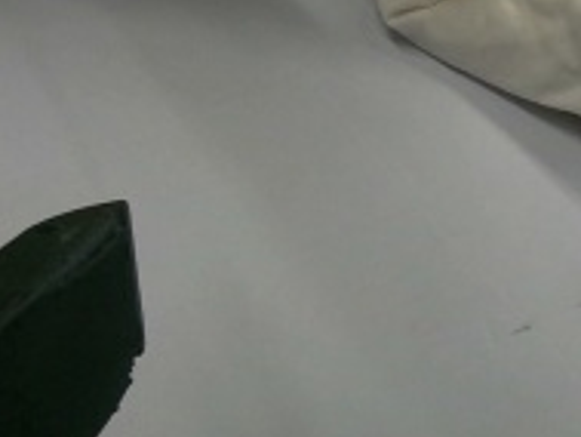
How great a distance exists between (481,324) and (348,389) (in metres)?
0.040

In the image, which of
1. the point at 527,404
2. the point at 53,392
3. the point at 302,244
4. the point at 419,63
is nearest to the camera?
the point at 53,392

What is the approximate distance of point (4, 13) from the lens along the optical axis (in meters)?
0.285

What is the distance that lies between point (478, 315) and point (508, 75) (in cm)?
9.6

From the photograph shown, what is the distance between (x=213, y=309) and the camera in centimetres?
18.6

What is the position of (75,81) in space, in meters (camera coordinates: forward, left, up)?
(0.254, 0.076, 0.050)

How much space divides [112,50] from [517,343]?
0.607 feet

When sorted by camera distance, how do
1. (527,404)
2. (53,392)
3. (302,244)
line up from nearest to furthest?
(53,392)
(527,404)
(302,244)

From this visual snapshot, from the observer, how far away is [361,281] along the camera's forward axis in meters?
0.188

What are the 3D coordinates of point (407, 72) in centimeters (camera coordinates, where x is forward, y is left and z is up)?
(24.7, -4.5, 5.5)

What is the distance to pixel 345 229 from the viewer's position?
20.0 centimetres

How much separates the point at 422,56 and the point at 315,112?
53 mm

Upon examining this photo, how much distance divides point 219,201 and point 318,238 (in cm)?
3.4

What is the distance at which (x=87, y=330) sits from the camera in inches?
3.17

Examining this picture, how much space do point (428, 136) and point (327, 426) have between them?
106mm

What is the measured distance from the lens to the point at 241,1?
0.932 feet

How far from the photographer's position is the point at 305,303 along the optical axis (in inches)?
7.27

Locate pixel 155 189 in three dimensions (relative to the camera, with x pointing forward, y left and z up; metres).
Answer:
(0.216, 0.040, 0.009)

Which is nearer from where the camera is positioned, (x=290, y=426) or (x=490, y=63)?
(x=290, y=426)

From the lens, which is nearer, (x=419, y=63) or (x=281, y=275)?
(x=281, y=275)

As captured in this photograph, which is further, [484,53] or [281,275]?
[484,53]

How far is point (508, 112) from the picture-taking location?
22.9 centimetres

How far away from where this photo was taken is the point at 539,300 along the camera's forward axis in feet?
0.586
